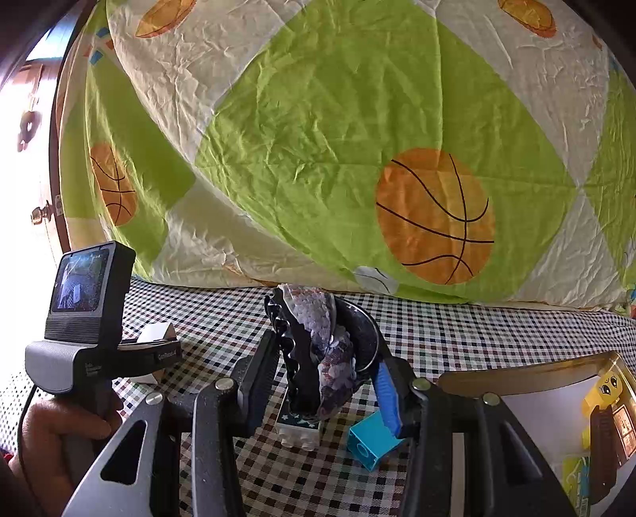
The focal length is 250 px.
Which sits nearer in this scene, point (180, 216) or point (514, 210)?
point (514, 210)

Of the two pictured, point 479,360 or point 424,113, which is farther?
point 479,360

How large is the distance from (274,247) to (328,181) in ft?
0.41

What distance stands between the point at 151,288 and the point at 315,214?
1.119 feet

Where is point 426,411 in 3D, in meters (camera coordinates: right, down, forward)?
(0.032, 0.042, 0.061)

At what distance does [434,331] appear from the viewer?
275 mm

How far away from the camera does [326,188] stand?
258 millimetres

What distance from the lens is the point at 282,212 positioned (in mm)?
288

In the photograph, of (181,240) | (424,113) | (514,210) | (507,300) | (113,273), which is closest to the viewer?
(113,273)

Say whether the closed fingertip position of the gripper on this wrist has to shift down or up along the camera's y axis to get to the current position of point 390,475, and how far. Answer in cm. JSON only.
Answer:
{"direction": "down", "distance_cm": 11.1}

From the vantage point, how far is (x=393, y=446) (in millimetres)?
127

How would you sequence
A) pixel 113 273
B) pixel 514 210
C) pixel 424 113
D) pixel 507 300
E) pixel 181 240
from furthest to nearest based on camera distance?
1. pixel 181 240
2. pixel 507 300
3. pixel 514 210
4. pixel 424 113
5. pixel 113 273

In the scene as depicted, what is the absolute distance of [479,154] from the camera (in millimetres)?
207

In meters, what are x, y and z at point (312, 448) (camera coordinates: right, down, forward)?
(-0.006, 0.130, 0.148)

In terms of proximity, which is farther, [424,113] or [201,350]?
[201,350]

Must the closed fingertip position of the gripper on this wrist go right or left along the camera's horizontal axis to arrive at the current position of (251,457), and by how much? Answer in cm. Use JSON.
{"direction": "left", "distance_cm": 5.4}

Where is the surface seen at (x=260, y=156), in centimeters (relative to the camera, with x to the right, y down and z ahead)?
(-6.9, -13.5, 25.4)

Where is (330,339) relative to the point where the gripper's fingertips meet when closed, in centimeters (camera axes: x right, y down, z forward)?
(0.3, -0.8, -2.5)

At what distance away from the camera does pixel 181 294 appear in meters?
0.36

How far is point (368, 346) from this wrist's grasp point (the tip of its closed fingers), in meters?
0.03

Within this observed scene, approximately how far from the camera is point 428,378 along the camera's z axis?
21.4 centimetres

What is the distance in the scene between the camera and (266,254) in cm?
33.9

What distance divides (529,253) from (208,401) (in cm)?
36.7

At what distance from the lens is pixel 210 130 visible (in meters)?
0.24

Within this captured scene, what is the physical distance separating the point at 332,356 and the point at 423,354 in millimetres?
189

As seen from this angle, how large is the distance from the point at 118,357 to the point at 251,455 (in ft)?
0.40

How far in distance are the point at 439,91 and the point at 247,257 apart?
0.33 meters
